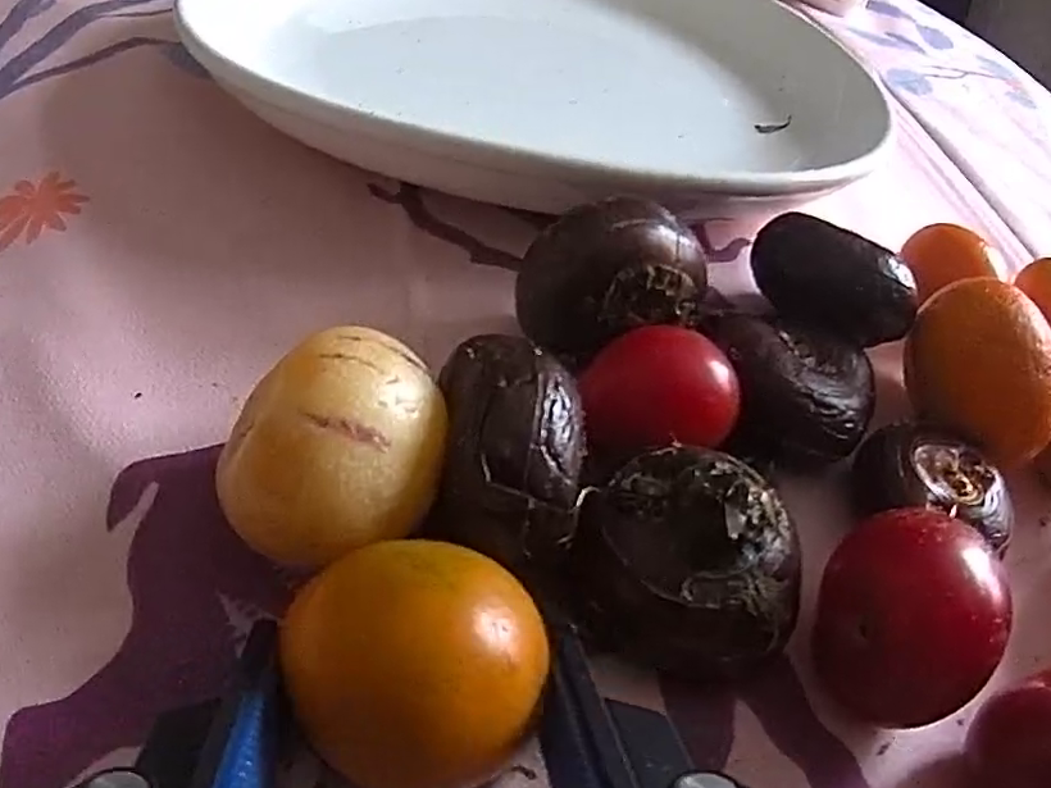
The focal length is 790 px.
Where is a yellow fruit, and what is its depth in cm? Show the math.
Position in the image: (331, 460)
Edge pixels: (286, 564), (391, 337)
Span in the image = √((391 − 286)² + (564 − 337)²) = 250 px
Real span ≈ 3.8 cm
Depth = focal length × real span / span in the image = 790 × 3.8 / 250 = 12.0 cm
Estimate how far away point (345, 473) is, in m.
0.113
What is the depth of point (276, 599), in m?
0.136
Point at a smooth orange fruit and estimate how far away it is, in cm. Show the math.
Position in the image: (409, 651)
Edge pixels: (292, 699), (547, 635)
Span in the image = √((547 − 292)² + (699 − 635)²) = 263 px
Real span ≈ 3.5 cm
Depth = focal length × real span / span in the image = 790 × 3.5 / 263 = 10.5 cm
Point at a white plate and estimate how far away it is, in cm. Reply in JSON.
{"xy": [501, 62], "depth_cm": 26.8}
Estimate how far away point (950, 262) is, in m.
0.178
